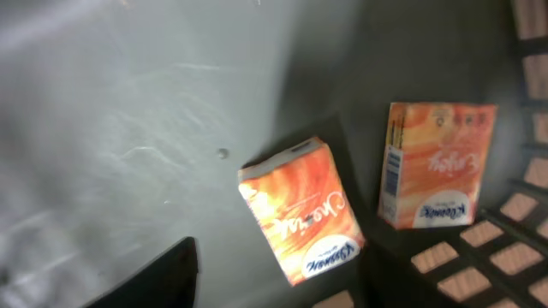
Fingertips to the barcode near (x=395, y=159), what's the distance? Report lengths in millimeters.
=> About 102 mm straight-line.
